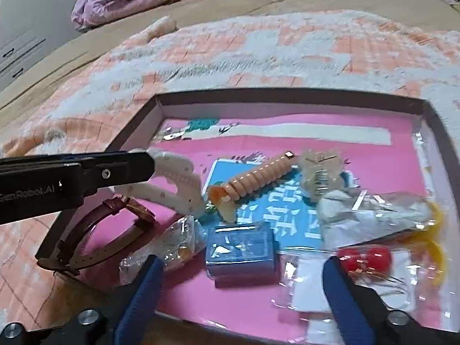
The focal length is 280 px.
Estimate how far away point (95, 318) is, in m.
0.073
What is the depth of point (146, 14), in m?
1.110
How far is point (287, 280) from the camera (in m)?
0.173
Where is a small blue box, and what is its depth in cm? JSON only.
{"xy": [241, 252], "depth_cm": 16.6}
